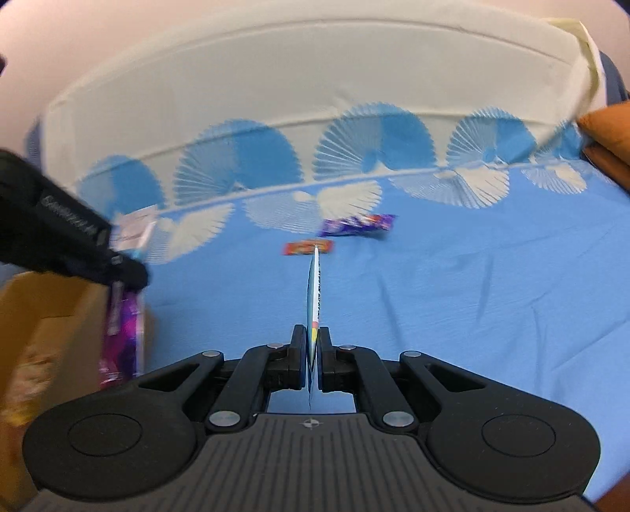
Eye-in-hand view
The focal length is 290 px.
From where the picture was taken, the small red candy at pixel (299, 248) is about 44.4 cm away.
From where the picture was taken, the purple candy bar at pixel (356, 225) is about 43.1 cm away.
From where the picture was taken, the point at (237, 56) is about 46.2 cm away.
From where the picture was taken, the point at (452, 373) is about 7.5 cm away.
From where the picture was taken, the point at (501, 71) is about 47.8 cm away.
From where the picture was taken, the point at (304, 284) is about 38.7 cm away.
